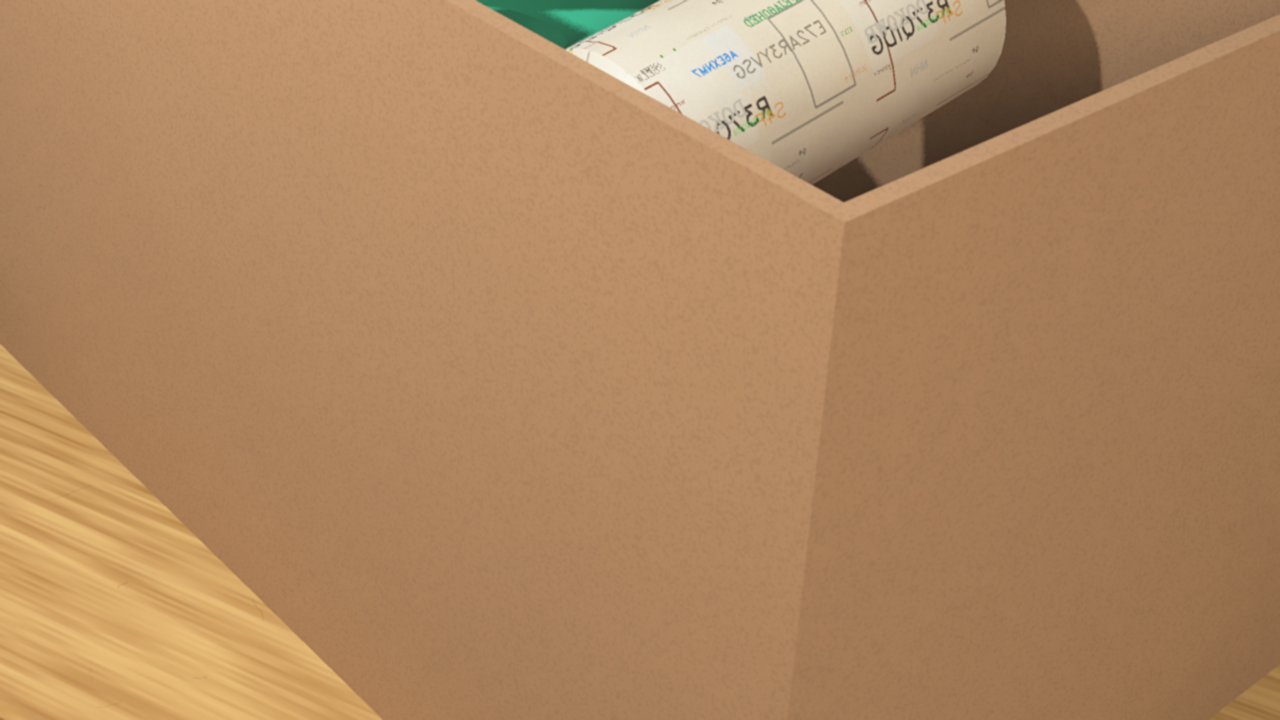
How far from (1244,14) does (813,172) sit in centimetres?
12.9

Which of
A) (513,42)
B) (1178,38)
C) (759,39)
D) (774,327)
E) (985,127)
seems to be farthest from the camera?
(985,127)

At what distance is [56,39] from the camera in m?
0.515

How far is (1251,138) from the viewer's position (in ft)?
1.239

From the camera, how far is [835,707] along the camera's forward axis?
0.370 meters

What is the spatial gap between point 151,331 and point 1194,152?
30.2 cm

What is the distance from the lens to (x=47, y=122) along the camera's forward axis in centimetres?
54.1

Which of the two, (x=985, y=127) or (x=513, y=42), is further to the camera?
(x=985, y=127)

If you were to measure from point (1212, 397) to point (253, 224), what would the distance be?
9.04 inches

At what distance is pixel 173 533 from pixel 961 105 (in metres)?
0.285

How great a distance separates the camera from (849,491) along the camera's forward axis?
0.336 metres

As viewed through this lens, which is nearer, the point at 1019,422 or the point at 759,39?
the point at 1019,422

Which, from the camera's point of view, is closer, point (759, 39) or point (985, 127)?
point (759, 39)

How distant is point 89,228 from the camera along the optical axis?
54.5 cm

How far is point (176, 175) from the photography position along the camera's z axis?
19.12 inches

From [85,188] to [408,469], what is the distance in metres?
0.158

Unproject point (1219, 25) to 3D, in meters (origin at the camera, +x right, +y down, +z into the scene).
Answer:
(0.163, -0.094, 0.533)

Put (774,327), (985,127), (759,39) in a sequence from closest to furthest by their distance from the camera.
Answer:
(774,327) → (759,39) → (985,127)

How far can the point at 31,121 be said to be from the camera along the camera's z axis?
1.806ft

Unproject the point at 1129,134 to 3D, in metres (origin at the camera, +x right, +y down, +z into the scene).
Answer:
(0.089, -0.041, 0.345)

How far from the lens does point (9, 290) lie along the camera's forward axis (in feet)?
2.031

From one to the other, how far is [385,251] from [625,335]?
0.082 meters

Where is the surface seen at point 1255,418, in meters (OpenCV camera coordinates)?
(0.145, 0.014, 0.445)
